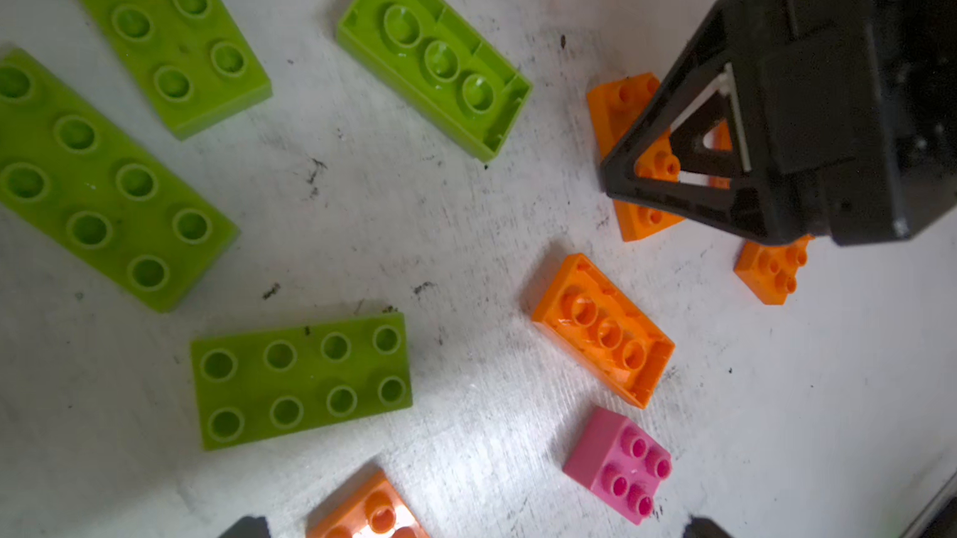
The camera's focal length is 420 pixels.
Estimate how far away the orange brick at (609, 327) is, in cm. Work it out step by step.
Physical size ~ 3.3 cm
Opposite edges: (580, 362), (632, 302)
Size in the image = sqrt((632 - 580)**2 + (362 - 302)**2) = 79 px
Distance = focal length * physical size / size in the image = 420 * 3.3 / 79 = 17.5 cm
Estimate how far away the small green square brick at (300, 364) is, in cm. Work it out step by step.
Physical size ~ 3.0 cm
Opposite edges: (295, 327), (310, 428)
Size in the image = sqrt((310 - 295)**2 + (428 - 327)**2) = 102 px
Distance = focal length * physical size / size in the image = 420 * 3.0 / 102 = 12.4 cm
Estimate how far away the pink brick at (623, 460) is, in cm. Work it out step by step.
Physical size ~ 3.0 cm
Opposite edges: (598, 495), (644, 432)
Size in the image = sqrt((644 - 598)**2 + (495 - 432)**2) = 78 px
Distance = focal length * physical size / size in the image = 420 * 3.0 / 78 = 16.2 cm
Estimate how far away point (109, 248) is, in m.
0.111
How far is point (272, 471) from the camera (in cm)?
13.7
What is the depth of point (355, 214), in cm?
14.5
